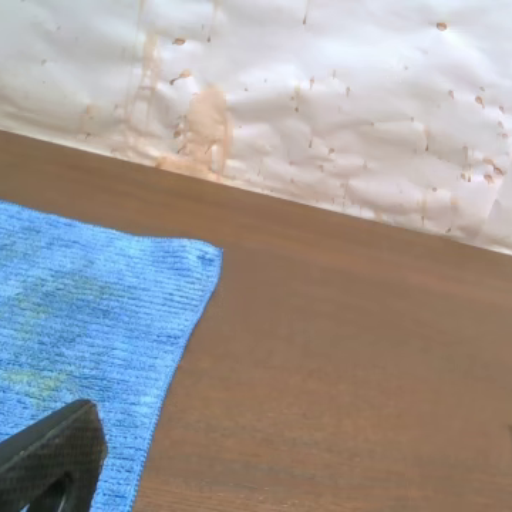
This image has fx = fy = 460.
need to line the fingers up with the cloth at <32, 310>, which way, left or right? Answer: Left
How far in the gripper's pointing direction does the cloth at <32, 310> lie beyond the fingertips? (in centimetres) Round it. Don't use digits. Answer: Twenty centimetres
